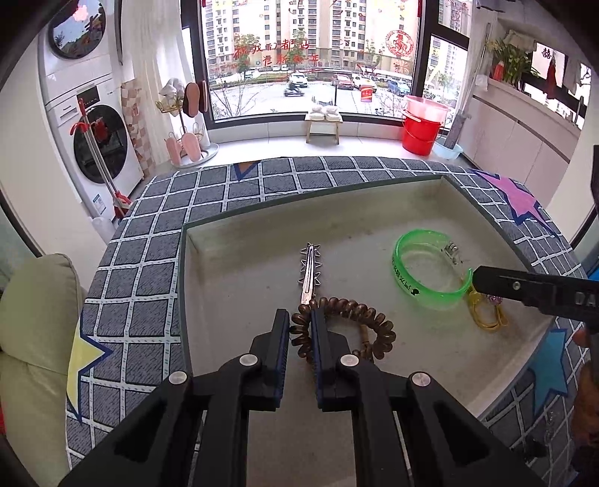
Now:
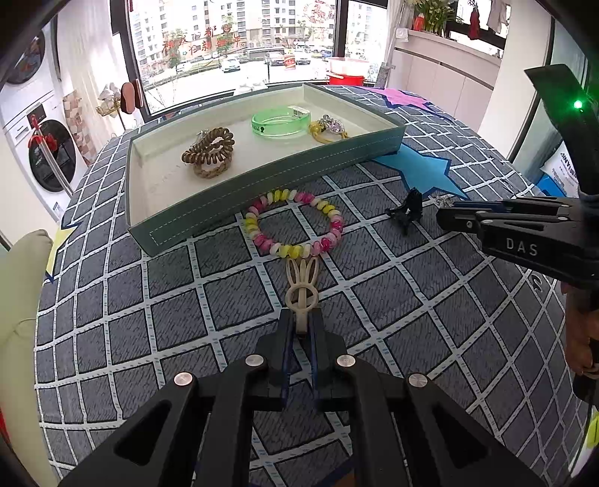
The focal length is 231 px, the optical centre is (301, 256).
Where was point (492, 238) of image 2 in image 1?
moved
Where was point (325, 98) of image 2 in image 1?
[472, 215]
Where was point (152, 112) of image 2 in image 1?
[216, 119]
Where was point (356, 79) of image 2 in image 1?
[434, 125]
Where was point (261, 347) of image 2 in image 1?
on the gripper
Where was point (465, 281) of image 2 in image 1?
out of view
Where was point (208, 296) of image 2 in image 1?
out of view
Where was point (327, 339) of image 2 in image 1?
on the gripper
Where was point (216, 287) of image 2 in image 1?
out of view
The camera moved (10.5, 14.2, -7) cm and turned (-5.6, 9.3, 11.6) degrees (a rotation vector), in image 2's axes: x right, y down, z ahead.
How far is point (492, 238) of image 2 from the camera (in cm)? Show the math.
In image 1: it moved, so can't triangulate
Estimated depth ≈ 9.1 cm
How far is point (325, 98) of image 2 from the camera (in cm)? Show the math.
In image 1: (472, 215)
Lens distortion: too large to triangulate
Estimated depth ≈ 29.5 cm
